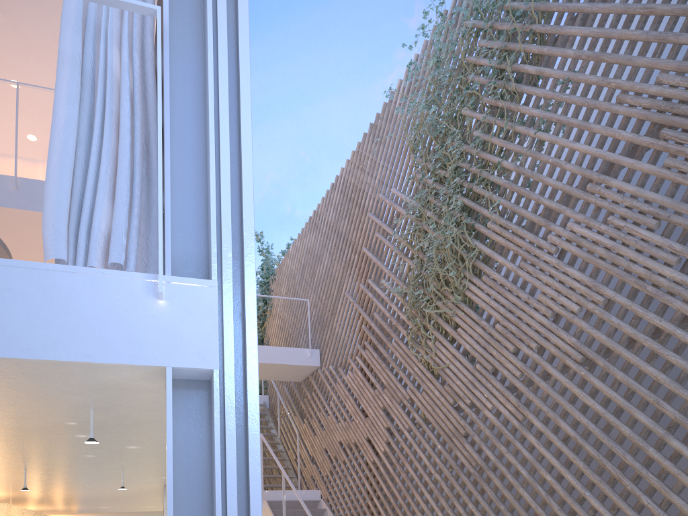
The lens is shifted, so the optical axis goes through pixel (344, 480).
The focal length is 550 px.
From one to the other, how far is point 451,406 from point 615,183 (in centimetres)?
135

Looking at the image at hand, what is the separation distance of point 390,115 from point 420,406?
2.27 metres

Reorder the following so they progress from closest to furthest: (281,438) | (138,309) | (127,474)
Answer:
1. (138,309)
2. (127,474)
3. (281,438)

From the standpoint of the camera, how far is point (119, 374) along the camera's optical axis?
0.98m

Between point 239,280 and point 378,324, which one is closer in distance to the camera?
point 239,280

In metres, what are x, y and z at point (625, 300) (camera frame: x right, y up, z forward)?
(1.11, 0.71, 2.18)

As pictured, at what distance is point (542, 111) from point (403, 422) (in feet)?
6.00

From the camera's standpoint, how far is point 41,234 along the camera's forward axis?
286 centimetres

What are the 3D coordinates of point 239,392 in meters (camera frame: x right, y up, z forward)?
(-0.19, 0.16, 1.01)

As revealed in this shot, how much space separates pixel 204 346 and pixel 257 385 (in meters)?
0.11

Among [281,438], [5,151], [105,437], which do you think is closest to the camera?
[105,437]

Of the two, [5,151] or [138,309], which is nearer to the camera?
[138,309]

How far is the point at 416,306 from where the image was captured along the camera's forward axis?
346 cm

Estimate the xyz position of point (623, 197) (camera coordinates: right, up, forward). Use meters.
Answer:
(1.11, 1.12, 2.19)

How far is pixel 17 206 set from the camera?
2640 mm

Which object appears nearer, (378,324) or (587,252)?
(587,252)

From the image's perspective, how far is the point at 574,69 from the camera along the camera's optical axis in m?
2.51

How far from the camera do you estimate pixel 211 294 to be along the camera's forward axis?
987mm

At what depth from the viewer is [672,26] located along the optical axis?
6.82ft

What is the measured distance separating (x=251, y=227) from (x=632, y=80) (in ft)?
7.01

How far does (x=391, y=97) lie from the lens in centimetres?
377

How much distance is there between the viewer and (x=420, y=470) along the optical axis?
3519 millimetres

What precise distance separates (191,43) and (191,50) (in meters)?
0.02
